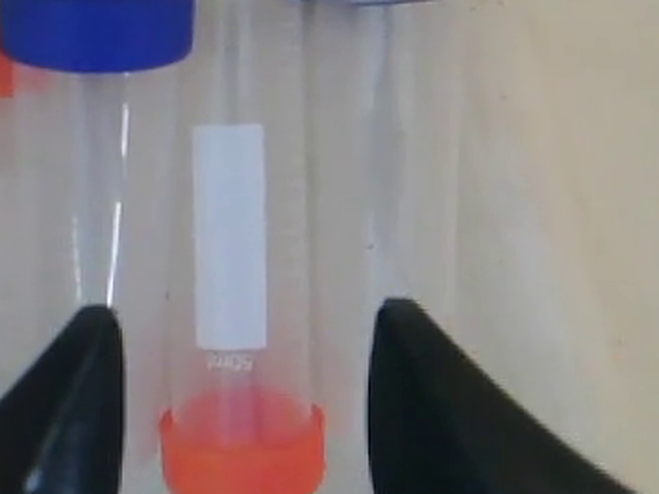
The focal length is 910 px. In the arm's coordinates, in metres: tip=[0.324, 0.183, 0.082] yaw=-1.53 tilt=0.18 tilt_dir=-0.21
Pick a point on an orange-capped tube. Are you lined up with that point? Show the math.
Orange-capped tube: pixel (243, 424)
Going straight down, the gripper lands at: (226, 212)
Offset right in the image ~ 0.003 m
Offset up in the image ~ -0.042 m
Image right, in the arm's axes = (cos(yaw), sin(yaw)) = (cos(-1.53), sin(-1.53)) = (0.041, -0.999)
Image up, in the arm's axes = (-sin(yaw), cos(yaw)) = (0.999, 0.041)
Move = offset right * image right + offset up * image up = 0.003 * (0.041, -0.999) + (-0.042) * (0.999, 0.041) = (-0.042, -0.005) m
New position = tip + move = (0.324, 0.183) + (-0.042, -0.005) = (0.282, 0.178) m
Length of the move = sqrt((-0.042)**2 + (-0.005)**2) = 0.042 m
Lined up (within 0.02 m)? 0.042 >= 0.02, so no
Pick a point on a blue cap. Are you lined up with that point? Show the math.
Blue cap: pixel (71, 13)
Going straight down, the gripper lands at: (226, 212)
Offset right in the image ~ -0.027 m
Offset up in the image ~ 0.043 m
Image right, in the arm's axes = (cos(yaw), sin(yaw)) = (cos(-1.53), sin(-1.53)) = (0.041, -0.999)
Image up, in the arm's axes = (-sin(yaw), cos(yaw)) = (0.999, 0.041)
Move = offset right * image right + offset up * image up = -0.027 * (0.041, -0.999) + 0.043 * (0.999, 0.041) = (0.042, 0.029) m
New position = tip + move = (0.324, 0.183) + (0.042, 0.029) = (0.366, 0.212) m
Length of the move = sqrt(0.042**2 + 0.029**2) = 0.051 m
Lined up (within 0.02 m)? 0.051 >= 0.02, so no
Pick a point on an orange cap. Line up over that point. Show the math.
Orange cap: pixel (267, 472)
Going straight down, the gripper lands at: (226, 212)
Offset right in the image ~ 0.008 m
Offset up in the image ~ -0.048 m
Image right, in the arm's axes = (cos(yaw), sin(yaw)) = (cos(-1.53), sin(-1.53)) = (0.041, -0.999)
Image up, in the arm's axes = (-sin(yaw), cos(yaw)) = (0.999, 0.041)
Move = offset right * image right + offset up * image up = 0.008 * (0.041, -0.999) + (-0.048) * (0.999, 0.041) = (-0.048, -0.010) m
New position = tip + move = (0.324, 0.183) + (-0.048, -0.010) = (0.276, 0.173) m
Length of the move = sqrt((-0.048)**2 + (-0.010)**2) = 0.049 m
Lined up before moving (within 0.02 m)? 0.049 >= 0.02, so no
